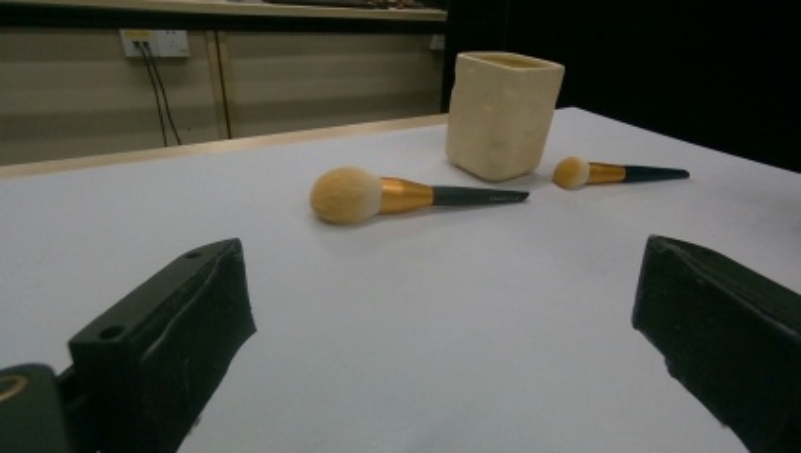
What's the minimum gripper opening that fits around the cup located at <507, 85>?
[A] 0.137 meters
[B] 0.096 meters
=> [B]
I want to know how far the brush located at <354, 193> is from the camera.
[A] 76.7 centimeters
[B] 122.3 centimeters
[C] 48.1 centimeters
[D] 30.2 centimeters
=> [D]
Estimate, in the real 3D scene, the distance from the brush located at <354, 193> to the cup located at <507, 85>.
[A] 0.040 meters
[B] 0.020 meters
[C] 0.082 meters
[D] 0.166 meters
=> [D]
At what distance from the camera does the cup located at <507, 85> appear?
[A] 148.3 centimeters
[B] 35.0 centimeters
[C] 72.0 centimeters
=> [B]
